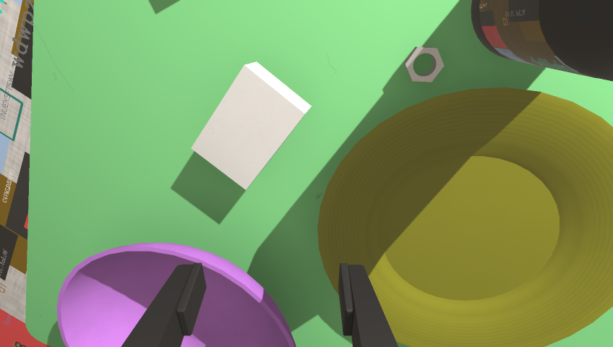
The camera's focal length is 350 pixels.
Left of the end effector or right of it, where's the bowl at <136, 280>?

left

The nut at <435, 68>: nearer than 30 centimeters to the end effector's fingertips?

Yes

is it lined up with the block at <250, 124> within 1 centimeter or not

No

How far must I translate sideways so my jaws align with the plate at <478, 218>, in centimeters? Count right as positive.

+11

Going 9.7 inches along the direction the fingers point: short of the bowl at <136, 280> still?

No

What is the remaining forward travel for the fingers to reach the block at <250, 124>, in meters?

0.10

